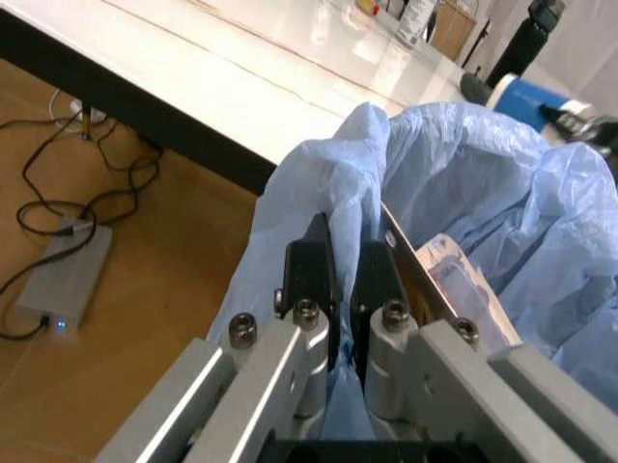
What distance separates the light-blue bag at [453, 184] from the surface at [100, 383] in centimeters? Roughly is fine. Approx. 93 cm
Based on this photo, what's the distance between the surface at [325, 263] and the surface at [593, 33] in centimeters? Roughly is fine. Approx. 190 cm
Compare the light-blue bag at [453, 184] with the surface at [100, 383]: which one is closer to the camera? The light-blue bag at [453, 184]
